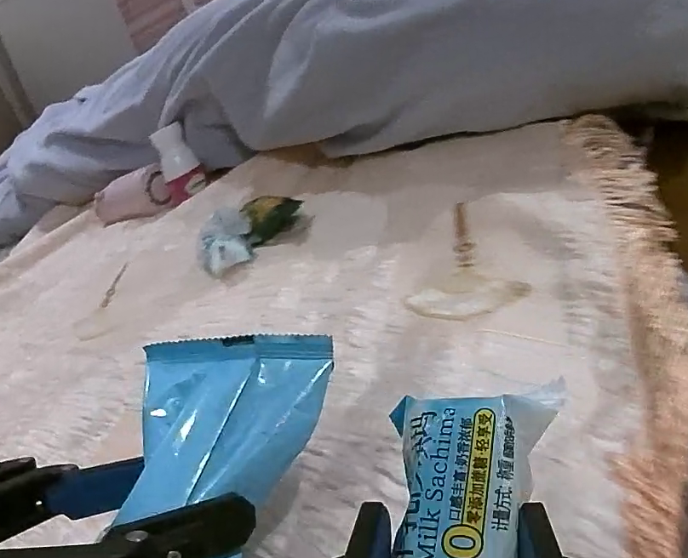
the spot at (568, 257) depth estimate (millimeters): 251
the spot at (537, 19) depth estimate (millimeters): 289
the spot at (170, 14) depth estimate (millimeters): 1472
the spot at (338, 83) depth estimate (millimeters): 385
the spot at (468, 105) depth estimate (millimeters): 347
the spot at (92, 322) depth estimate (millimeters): 482
